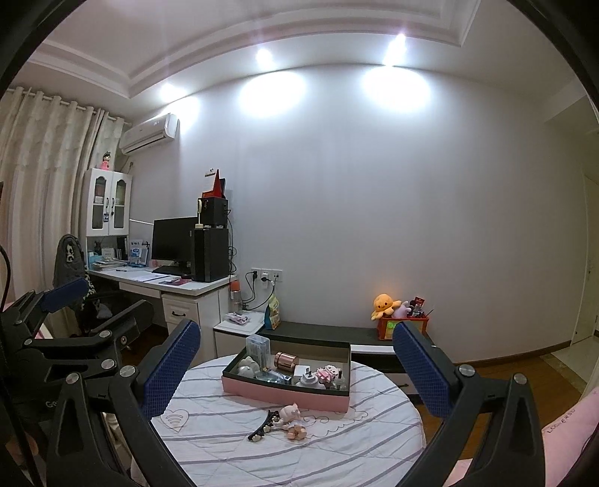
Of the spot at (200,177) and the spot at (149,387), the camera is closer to the spot at (149,387).
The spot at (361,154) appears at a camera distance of one hundred forty-seven centimetres.
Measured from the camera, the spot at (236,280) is one hundred sixty-nine centimetres away.
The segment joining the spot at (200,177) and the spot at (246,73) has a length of one hundred seven centimetres.
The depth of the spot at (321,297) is one hundred sixty centimetres.
